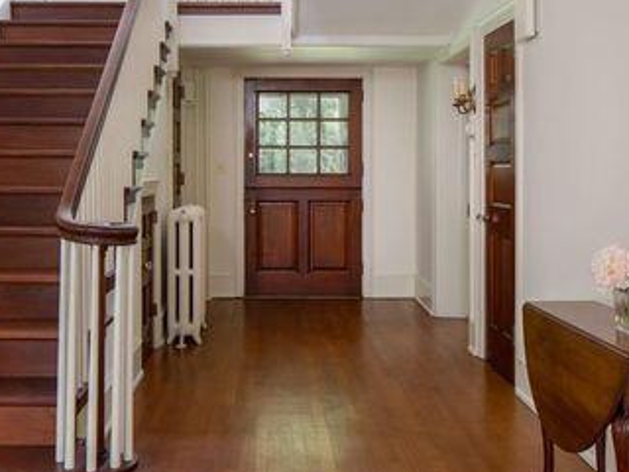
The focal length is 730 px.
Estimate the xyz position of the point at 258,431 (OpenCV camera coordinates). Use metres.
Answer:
(-0.24, 0.81, 3.08)

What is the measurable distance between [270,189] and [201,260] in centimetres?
180

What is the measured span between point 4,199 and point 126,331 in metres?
1.39

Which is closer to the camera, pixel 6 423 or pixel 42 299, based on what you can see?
pixel 6 423

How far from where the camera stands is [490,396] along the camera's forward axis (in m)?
3.66

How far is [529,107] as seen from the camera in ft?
11.1

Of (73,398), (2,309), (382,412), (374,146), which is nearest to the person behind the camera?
(73,398)

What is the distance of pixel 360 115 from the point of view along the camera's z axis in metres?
6.34

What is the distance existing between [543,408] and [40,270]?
2031mm

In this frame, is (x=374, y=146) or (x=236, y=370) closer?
(x=236, y=370)

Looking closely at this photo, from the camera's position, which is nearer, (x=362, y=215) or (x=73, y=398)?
(x=73, y=398)

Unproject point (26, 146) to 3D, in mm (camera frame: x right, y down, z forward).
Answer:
(-1496, -463, 3670)

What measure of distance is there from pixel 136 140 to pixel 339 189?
307cm

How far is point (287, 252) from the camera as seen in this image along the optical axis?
638 centimetres

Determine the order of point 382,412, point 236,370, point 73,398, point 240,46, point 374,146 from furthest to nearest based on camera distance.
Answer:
point 374,146
point 240,46
point 236,370
point 382,412
point 73,398

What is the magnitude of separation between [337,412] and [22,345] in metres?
1.44

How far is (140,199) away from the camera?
3.77 metres

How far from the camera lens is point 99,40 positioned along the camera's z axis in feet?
14.5

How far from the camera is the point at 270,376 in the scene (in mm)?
3911

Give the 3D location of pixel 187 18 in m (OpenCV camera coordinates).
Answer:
(-0.88, -1.50, 4.94)

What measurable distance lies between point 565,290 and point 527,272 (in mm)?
406

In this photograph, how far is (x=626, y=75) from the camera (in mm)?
2510

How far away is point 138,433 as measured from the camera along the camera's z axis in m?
3.02
